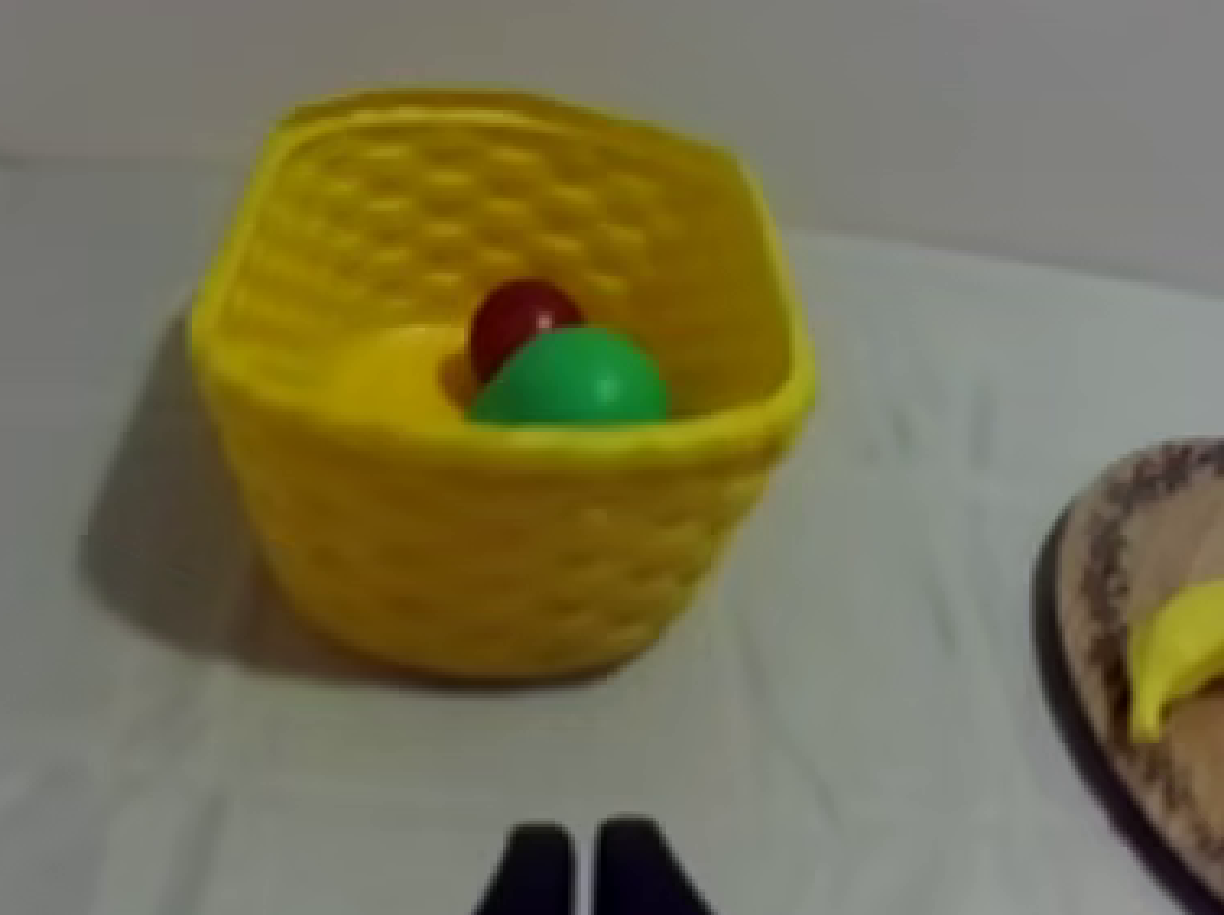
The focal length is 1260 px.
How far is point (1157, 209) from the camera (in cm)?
65.6
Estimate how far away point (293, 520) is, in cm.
35.6
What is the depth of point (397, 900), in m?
0.338
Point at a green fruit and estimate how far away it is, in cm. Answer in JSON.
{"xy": [569, 387], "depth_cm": 42.7}
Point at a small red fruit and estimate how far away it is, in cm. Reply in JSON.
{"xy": [521, 319], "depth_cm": 48.5}
